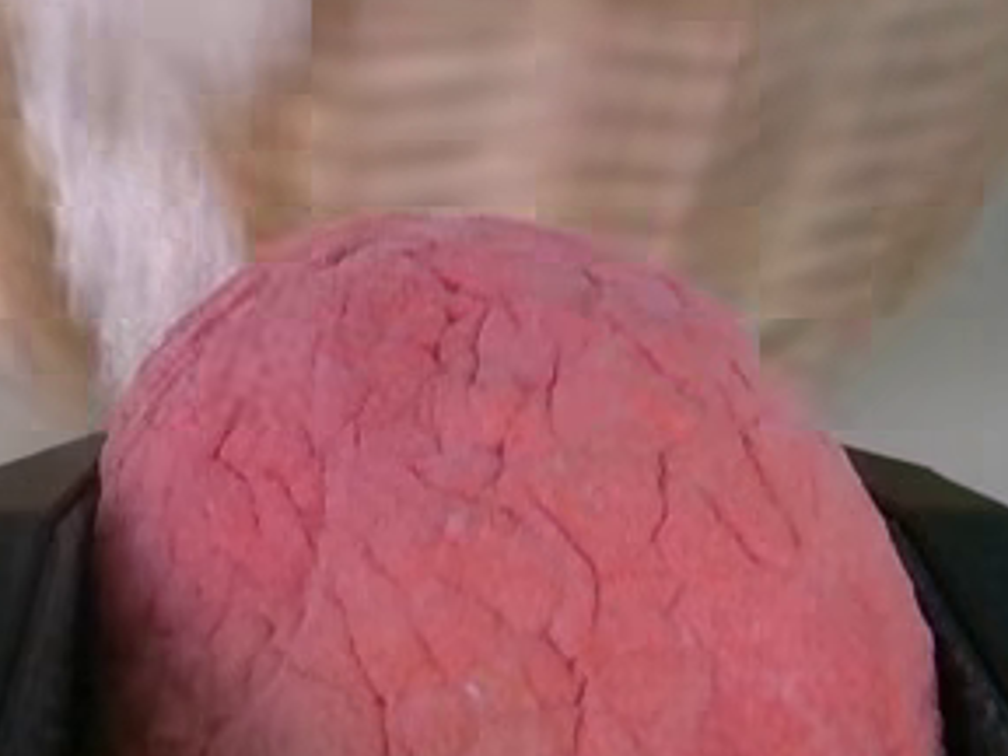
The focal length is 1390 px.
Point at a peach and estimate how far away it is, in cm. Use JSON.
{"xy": [505, 694], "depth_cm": 6.6}
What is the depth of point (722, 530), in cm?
7.0
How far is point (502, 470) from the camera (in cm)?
7.2
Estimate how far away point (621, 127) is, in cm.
14.1
